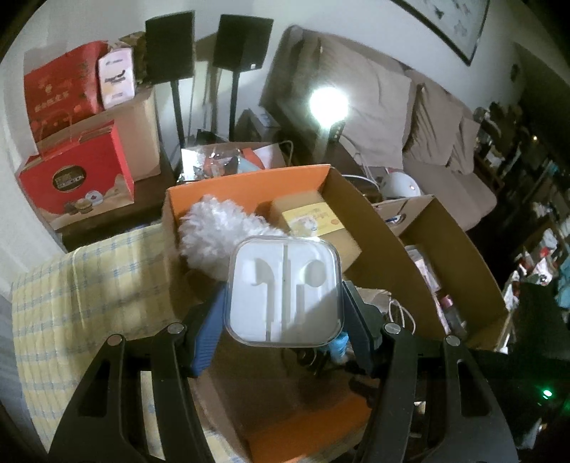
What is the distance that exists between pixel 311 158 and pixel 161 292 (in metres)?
0.525

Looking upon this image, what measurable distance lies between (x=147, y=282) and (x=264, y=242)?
0.218 meters

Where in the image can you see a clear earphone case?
(285,292)

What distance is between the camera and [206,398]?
18.0 cm

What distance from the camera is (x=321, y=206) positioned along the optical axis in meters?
0.305

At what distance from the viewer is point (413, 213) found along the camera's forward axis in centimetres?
43.3

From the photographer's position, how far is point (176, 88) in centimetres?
55.5

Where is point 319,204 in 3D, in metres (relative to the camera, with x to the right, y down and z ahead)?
(0.052, -0.038, 0.307)

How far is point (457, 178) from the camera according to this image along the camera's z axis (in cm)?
117.5

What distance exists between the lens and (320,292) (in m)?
0.113

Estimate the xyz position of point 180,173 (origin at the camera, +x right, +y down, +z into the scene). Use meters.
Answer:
(-0.277, -0.158, 0.544)

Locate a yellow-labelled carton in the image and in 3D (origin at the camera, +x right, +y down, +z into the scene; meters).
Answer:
[314, 221], at (0.041, -0.013, 0.284)

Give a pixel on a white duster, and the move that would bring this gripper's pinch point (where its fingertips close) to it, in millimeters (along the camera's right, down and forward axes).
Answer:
(214, 235), offset (-66, -31, 78)

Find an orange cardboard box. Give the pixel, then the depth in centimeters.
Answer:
(249, 182), 27.8 centimeters

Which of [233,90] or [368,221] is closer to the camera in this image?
[368,221]

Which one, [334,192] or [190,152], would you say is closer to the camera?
[334,192]

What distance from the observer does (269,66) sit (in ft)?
2.582

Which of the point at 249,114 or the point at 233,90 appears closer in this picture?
the point at 233,90

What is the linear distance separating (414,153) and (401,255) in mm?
1119

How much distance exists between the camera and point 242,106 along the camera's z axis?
907 mm

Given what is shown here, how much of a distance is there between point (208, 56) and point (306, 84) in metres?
0.425
